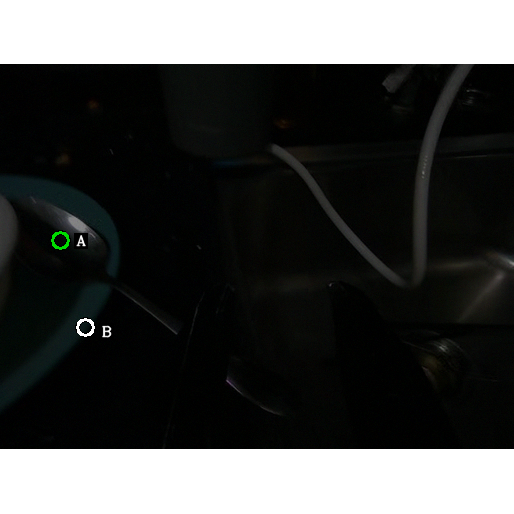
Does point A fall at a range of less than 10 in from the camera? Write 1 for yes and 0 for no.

1

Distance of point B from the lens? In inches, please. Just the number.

7

